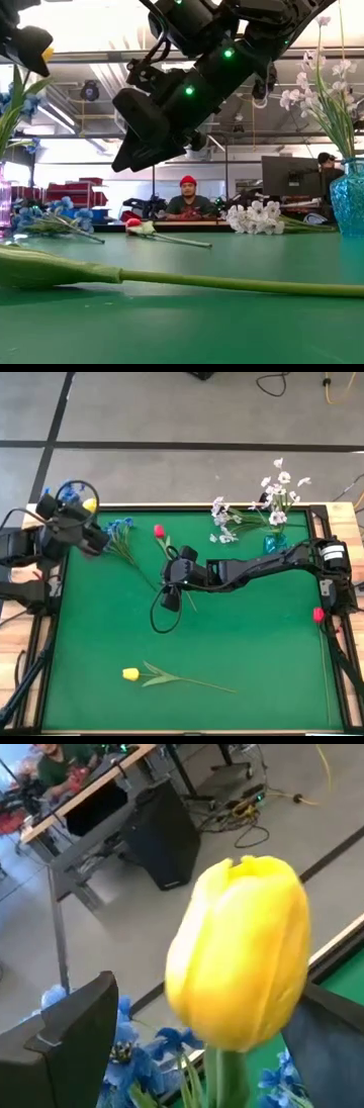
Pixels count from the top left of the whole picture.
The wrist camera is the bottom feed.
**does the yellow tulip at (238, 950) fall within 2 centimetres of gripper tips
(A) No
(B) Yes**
(A)

